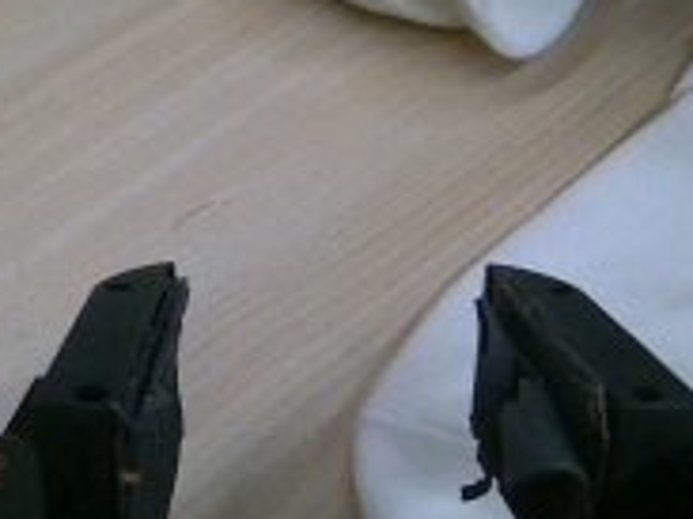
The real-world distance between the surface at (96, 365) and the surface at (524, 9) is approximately 14 cm.
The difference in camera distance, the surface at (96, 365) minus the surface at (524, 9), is -11 cm.
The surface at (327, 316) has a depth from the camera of 15 cm.
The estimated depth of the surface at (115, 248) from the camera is 14 cm.
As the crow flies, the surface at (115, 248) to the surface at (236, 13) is 7 cm.
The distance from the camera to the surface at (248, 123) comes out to 17 cm.
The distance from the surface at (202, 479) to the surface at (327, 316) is 4 cm.
